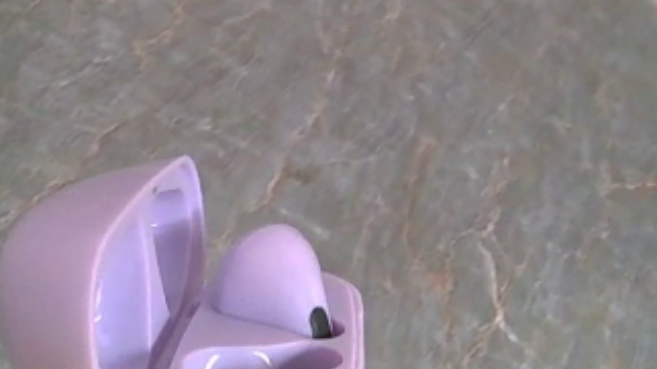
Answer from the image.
1. For someone standing behind the camera and facing the same way, is the seated earbud located at (268, 282) to their left or right of the lid?
Right
2. Which way does the seated earbud located at (268, 282) slide in the picture if it's pulled away from the lid, right or left?
Right
3. Drag the pale lavender charging case located at (113, 323) horizontally toward the nearest side edge of the frame. Which of its sides is at the front, left or right?
Left
4. Moving sideways, through which edge could the pale lavender charging case located at (113, 323) leave the frame after the shorter trip: right or left?
Left
